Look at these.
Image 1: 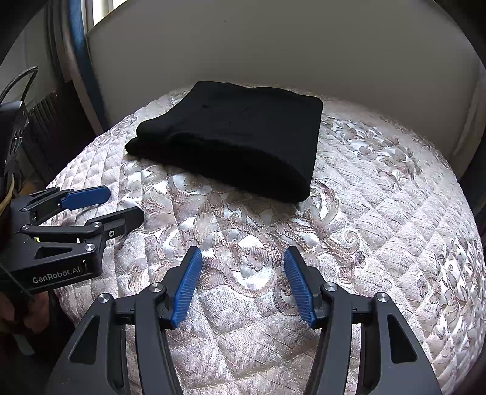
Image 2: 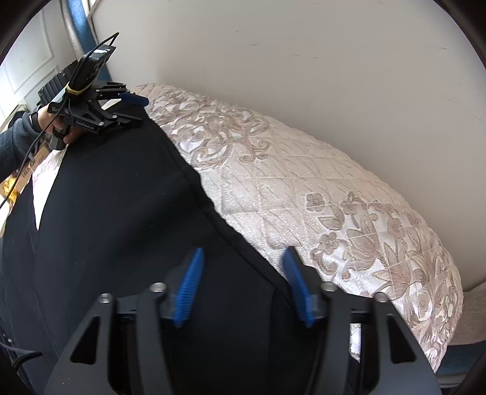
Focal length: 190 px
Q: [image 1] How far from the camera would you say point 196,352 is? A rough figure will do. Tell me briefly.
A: That's 80 millimetres.
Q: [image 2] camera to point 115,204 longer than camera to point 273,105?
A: nope
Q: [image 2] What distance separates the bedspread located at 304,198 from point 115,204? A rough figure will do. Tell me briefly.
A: Approximately 168 millimetres.
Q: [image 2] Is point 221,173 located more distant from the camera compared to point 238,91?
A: nope
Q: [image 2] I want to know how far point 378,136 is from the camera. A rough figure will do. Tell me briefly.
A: It's roughly 185 millimetres from the lens.
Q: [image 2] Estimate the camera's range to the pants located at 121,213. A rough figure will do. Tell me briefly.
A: I'd say 140 millimetres.
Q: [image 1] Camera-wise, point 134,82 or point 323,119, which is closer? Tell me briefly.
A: Looks like point 323,119.
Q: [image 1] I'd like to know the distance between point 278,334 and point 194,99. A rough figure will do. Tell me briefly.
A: About 276 millimetres apart.
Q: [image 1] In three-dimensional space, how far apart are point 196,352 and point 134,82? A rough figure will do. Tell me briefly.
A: Approximately 953 millimetres.
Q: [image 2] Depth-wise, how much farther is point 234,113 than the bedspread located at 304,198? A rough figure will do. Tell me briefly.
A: by 71 millimetres
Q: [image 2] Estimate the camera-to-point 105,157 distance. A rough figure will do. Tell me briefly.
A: It's 181 millimetres away.
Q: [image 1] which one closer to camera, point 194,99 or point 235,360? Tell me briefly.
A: Looks like point 235,360.
